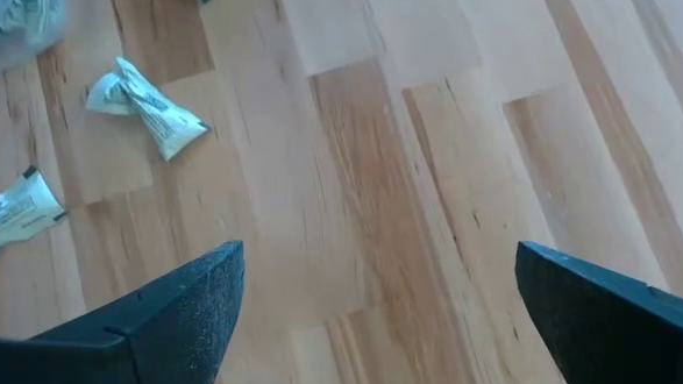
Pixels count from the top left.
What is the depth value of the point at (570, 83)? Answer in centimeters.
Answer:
about 19.2 cm
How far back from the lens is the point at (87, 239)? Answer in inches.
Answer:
about 7.2 in
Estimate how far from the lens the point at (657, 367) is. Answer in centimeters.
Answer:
about 6.2 cm
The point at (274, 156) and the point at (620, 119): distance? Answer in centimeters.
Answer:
about 17.8 cm
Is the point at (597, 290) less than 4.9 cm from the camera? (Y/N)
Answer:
N
